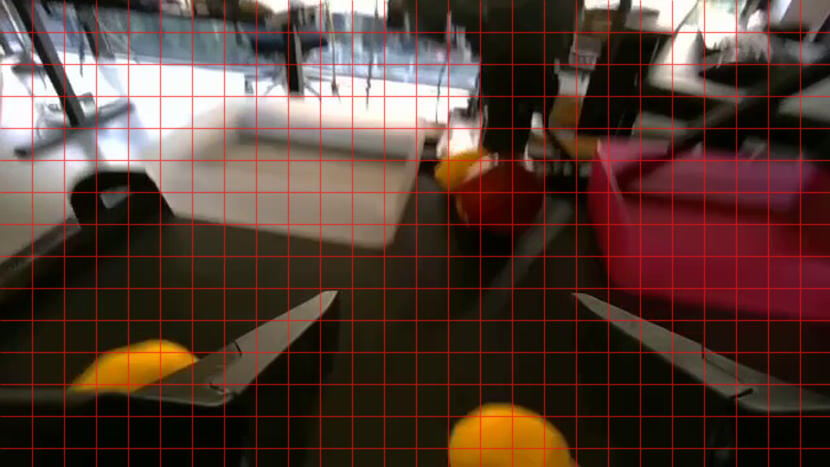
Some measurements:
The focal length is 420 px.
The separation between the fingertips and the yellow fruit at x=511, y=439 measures 14.9 cm.
